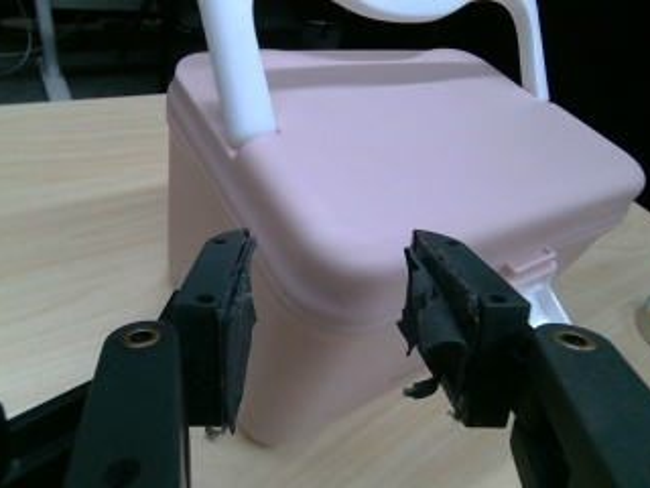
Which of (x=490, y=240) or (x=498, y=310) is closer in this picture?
(x=498, y=310)

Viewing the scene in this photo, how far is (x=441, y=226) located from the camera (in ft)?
0.535

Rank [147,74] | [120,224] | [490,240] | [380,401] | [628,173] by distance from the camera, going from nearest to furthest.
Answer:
[490,240]
[628,173]
[380,401]
[120,224]
[147,74]

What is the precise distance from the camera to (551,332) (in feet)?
0.234

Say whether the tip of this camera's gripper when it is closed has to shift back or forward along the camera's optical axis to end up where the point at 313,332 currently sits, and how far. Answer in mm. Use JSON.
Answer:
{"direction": "forward", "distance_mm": 43}

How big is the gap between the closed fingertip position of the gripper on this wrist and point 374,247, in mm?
30

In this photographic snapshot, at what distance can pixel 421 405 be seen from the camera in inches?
11.06

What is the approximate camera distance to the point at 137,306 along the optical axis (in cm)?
27.1

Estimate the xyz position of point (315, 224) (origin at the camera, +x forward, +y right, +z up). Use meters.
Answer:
(0.147, -0.003, 0.006)

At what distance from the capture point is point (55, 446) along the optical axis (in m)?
0.060

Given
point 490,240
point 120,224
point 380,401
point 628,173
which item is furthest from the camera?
point 120,224

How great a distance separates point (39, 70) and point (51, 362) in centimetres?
169.2

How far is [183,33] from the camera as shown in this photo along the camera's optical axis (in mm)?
1129

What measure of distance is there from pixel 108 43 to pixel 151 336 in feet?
6.756

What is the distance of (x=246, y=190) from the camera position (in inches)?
6.41

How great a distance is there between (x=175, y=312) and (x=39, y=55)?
1.952 metres

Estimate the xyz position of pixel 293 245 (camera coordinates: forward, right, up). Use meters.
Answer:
(0.148, -0.011, 0.000)

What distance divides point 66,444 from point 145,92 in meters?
1.736

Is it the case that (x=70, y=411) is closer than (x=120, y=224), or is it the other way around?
(x=70, y=411)

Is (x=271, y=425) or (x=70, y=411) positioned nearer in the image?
(x=70, y=411)

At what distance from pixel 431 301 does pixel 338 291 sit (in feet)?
0.185

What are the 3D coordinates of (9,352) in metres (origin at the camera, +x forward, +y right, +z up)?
(0.229, -0.174, -0.060)

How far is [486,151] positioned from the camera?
0.207 m

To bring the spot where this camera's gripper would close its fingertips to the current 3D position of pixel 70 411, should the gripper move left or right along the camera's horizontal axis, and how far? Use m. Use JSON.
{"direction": "left", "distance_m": 0.039}

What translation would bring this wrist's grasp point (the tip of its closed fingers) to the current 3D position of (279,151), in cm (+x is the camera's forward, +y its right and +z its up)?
(5.0, -1.9, 4.2)

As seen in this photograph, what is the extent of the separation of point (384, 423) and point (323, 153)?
0.174 metres

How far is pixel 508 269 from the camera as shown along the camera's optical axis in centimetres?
19.2
